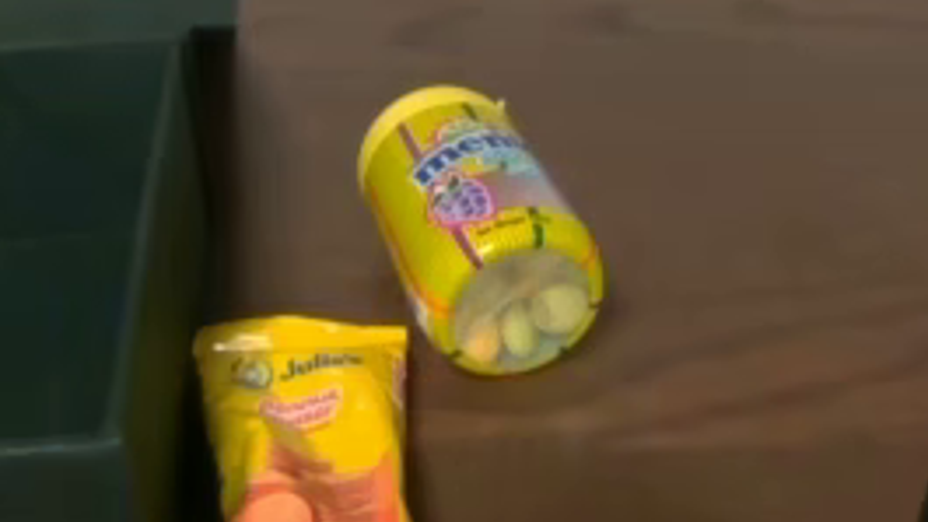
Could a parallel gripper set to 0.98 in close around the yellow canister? no
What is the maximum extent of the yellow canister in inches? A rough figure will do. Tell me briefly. That's around 4 in.
